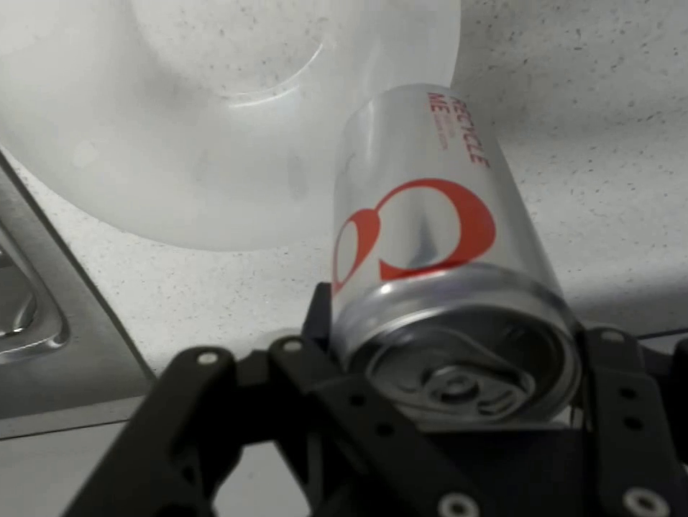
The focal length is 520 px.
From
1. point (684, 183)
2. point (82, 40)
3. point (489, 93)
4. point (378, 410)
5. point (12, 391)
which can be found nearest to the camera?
point (378, 410)

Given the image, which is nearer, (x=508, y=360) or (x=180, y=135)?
(x=508, y=360)

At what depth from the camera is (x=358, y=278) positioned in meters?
0.132

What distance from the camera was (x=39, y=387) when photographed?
18.49 inches

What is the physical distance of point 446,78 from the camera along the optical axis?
8.42 inches

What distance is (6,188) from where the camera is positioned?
0.335 meters

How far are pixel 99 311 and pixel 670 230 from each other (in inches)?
17.06

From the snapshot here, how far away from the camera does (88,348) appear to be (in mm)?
438

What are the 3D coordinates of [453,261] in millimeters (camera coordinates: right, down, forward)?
(25, 1, 123)

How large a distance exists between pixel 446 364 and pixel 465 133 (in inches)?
2.98

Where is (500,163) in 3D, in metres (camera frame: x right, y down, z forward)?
(0.048, -0.029, 0.162)

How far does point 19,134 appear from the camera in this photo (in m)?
0.231

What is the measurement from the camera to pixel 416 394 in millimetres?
133

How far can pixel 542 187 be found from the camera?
14.02 inches

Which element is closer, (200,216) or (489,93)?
(200,216)

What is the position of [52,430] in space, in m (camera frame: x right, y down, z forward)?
(-0.287, 0.169, 0.509)

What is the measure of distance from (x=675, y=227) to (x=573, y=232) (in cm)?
7.3

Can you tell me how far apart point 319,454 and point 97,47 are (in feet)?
0.849

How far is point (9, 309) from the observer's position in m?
0.452

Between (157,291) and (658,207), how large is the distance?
369 mm

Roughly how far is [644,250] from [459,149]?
30.6 cm

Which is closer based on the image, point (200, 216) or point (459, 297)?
point (459, 297)

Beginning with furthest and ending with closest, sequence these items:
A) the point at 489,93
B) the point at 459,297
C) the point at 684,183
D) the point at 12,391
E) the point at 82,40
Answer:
1. the point at 12,391
2. the point at 684,183
3. the point at 489,93
4. the point at 82,40
5. the point at 459,297
